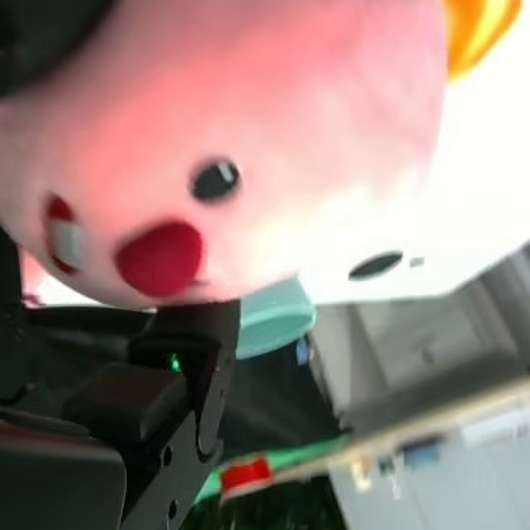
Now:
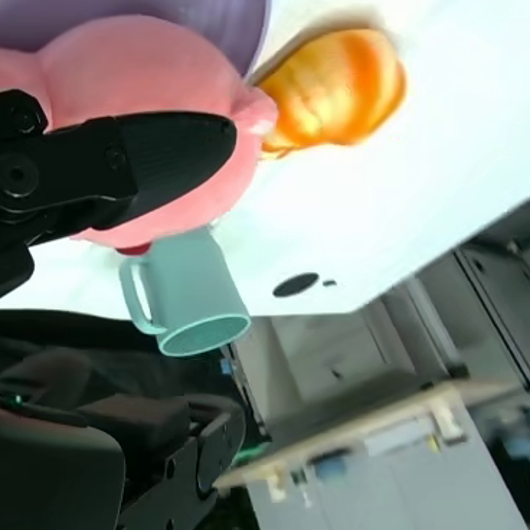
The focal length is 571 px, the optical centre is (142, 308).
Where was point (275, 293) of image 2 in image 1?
[351, 275]
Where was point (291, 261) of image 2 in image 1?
[371, 236]
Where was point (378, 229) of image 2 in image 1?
[477, 198]
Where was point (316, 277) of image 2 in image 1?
[400, 256]
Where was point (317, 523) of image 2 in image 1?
[407, 514]
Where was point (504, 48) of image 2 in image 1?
out of view
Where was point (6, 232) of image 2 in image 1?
on the gripper
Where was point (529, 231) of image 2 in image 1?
out of view
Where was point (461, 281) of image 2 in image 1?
out of view
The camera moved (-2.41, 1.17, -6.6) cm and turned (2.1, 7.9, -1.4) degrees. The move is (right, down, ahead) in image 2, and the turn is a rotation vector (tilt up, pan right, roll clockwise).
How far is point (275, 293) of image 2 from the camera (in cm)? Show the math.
Same point in image 1: (351, 275)
Lens distortion: small
Without the rotation = (351, 275) rotated by (-2.1, -7.9, 1.4) degrees = (266, 301)
Disparity in x = 266 − 275 = -9 px, too small to triangulate
Depth by eye ≈ 68.6 cm
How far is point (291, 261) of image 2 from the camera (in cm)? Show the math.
Same point in image 1: (371, 236)
Lens distortion: small
Without the rotation = (371, 236) rotated by (-2.1, -7.9, 1.4) degrees = (285, 264)
Disparity in x = 285 − 291 = -6 px, too small to triangulate
Depth by eye ≈ 61.4 cm
